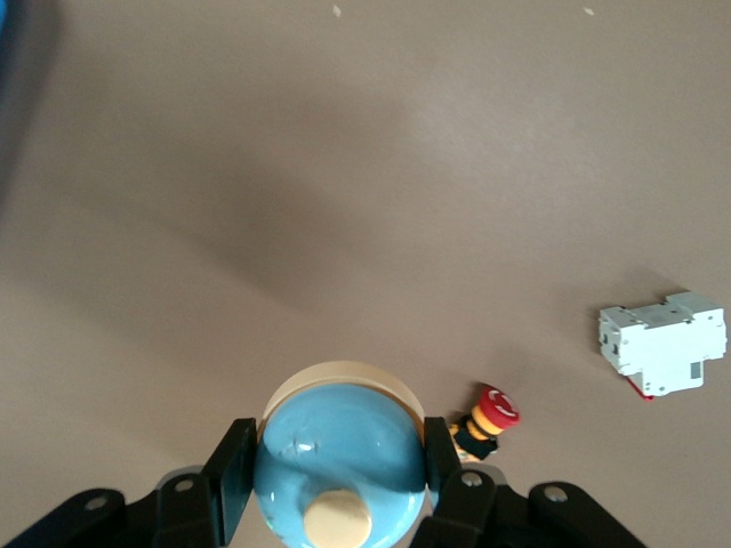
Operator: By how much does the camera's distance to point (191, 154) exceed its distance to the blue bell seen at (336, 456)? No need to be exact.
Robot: 20 cm more distance.
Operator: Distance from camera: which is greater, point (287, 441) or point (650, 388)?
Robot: Probably point (650, 388).
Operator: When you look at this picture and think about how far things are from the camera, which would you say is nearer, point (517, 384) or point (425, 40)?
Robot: Looks like point (425, 40).
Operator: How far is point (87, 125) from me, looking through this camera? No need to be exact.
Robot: Estimated at 33 cm.
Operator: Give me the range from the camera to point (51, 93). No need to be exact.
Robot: Around 32 cm.
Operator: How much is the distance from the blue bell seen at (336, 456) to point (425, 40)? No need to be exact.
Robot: I'd say 28 cm.
